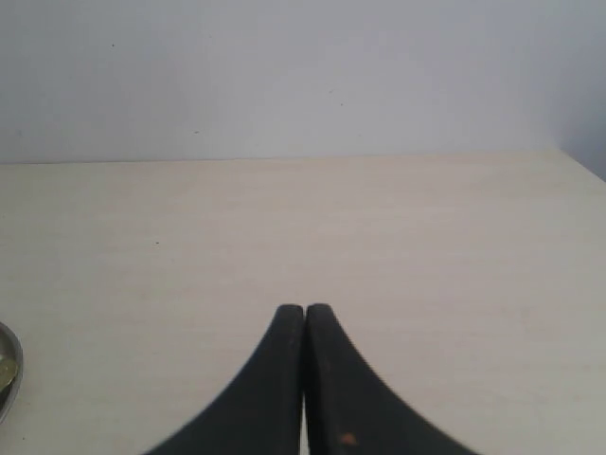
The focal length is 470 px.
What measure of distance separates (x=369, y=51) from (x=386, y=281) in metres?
0.312

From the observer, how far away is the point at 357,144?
672mm

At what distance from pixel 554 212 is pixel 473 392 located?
0.986 feet

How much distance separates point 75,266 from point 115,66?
0.278 m

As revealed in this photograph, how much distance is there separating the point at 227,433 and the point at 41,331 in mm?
385

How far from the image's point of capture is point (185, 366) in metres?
0.351

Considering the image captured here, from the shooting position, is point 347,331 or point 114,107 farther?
point 114,107

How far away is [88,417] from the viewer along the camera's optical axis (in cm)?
31.4

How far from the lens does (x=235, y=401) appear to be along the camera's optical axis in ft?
0.243

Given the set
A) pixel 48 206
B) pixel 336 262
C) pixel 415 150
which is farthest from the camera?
pixel 415 150

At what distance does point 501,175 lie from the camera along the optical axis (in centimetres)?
62.7

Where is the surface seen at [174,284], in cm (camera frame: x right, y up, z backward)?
(-11.8, -7.1, -43.4)

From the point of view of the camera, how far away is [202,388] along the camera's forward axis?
1.096 feet

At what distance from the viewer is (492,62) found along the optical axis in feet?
2.002

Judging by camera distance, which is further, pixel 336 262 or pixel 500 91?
pixel 500 91

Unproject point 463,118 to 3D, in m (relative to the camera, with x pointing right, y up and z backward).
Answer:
(0.226, 0.126, -0.656)

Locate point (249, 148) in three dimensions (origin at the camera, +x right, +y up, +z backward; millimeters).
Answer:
(-75, 86, -671)

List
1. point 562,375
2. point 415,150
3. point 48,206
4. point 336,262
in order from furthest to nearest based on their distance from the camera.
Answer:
point 415,150 → point 48,206 → point 336,262 → point 562,375

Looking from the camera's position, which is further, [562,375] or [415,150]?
[415,150]

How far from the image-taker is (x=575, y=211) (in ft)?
1.788

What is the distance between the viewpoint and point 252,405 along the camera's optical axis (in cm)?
7.3

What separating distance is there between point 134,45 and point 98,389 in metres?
0.422

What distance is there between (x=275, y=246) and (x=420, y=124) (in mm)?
305
